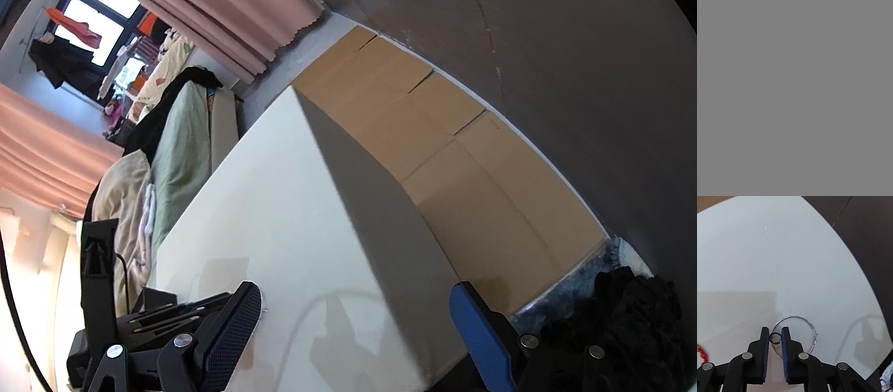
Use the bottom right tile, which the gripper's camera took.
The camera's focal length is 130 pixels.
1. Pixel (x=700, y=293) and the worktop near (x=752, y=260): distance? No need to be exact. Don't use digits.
Seventy-five millimetres
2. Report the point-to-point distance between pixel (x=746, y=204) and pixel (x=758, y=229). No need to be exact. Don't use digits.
Sixty-five millimetres
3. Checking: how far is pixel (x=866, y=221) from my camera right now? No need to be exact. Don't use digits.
Four hundred one millimetres
